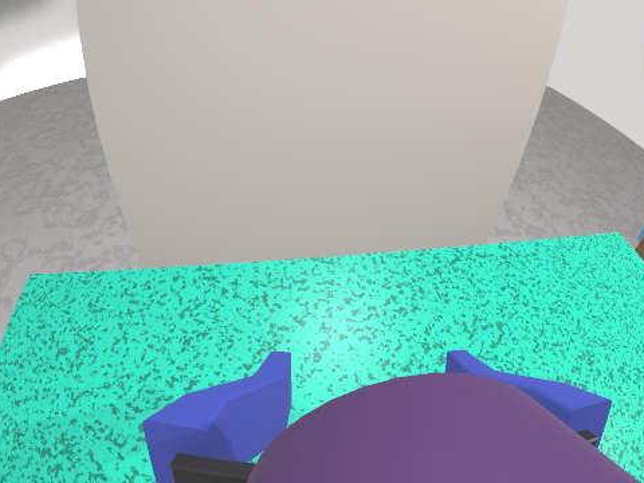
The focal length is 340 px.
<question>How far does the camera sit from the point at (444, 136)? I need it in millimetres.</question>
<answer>roughly 481 mm</answer>
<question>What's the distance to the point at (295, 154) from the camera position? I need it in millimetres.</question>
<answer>roughly 470 mm</answer>
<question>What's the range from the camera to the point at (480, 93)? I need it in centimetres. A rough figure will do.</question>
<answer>roughly 44 cm</answer>
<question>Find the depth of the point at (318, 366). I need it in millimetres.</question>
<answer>roughly 198 mm</answer>
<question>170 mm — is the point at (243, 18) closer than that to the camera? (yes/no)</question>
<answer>no</answer>
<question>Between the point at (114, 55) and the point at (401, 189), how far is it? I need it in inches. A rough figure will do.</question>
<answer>roughly 18 in</answer>
